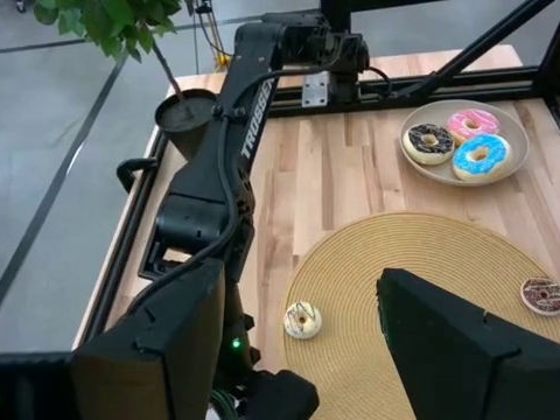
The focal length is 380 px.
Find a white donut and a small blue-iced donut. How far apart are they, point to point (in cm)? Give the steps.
White donut: pixel (302, 320), depth ≈ 50.1 cm
Small blue-iced donut: pixel (483, 153), depth ≈ 57.4 cm
Difference in the image plane ≈ 36.7 cm
Depth difference = 57.4 − 50.1 = 7.3 cm
Total distance = √(difference in the image plane² + depth difference²) = √(36.7² + 7.3²) = 37.4 cm
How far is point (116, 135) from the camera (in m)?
2.290
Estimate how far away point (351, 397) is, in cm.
44.6
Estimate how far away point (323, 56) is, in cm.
44.4
